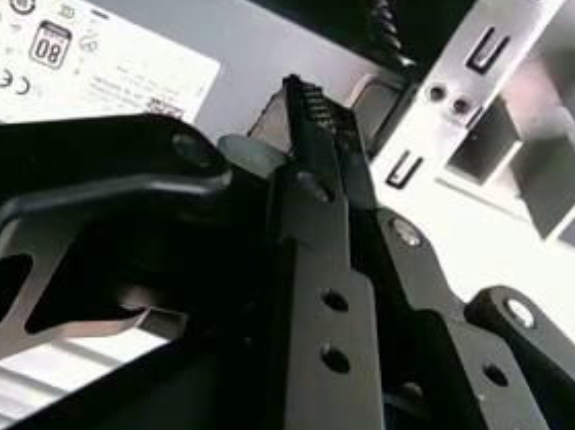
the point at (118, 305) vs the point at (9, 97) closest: the point at (118, 305)
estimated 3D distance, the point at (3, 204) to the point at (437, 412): 5.4 cm
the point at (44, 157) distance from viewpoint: 9.8 cm
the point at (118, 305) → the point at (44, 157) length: 2.6 cm
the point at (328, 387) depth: 8.1 cm
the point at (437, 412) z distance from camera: 9.5 cm
